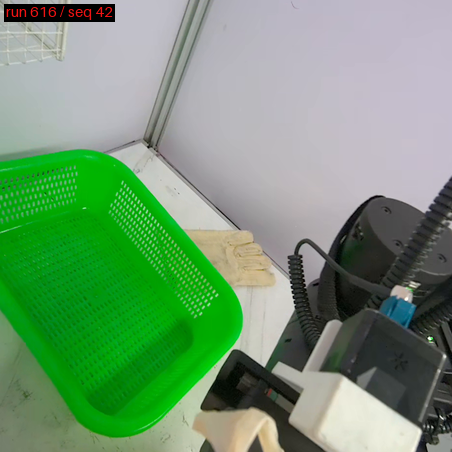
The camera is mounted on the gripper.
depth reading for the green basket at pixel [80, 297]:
0.491 meters.
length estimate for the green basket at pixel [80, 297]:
0.377 meters.
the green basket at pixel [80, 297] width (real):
0.263 meters.
